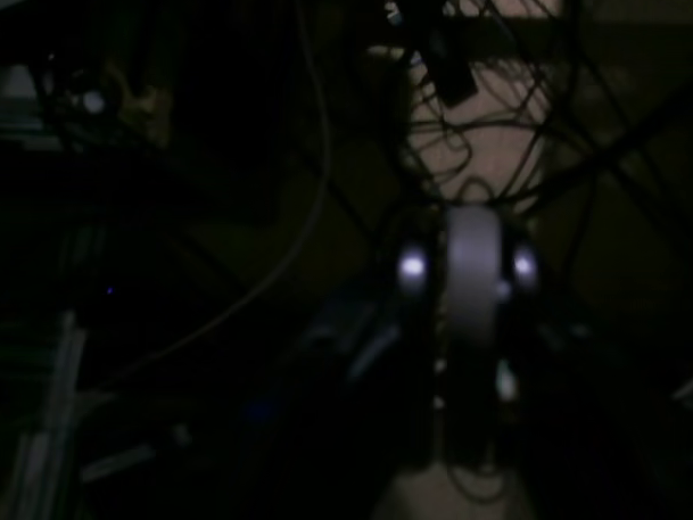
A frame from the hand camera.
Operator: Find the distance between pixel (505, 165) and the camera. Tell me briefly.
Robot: Depth: 26.7 inches.
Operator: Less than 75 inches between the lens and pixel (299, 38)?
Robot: Yep.
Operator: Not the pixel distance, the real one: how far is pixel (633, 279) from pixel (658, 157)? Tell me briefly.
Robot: Close to 5.4 inches.
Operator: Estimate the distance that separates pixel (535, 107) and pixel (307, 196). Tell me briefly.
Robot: Close to 11.1 inches.
